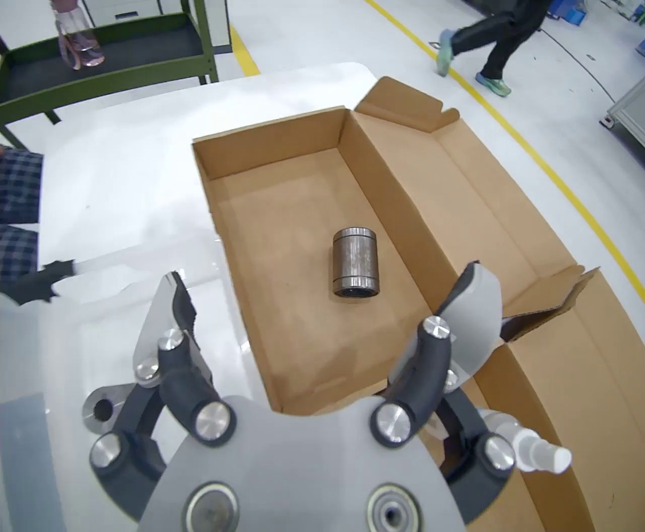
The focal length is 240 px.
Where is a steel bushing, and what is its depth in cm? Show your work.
Location: (355, 261)
Opposite edges: (356, 226), (356, 297)
Size in pixels = 297 - 226 = 71 px
Physical size ≈ 8.1 cm
Depth = focal length * physical size / size in pixels = 240 * 8.1 / 71 = 27.4 cm
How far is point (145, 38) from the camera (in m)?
0.76
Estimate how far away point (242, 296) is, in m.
0.27
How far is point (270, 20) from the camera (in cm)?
171.5
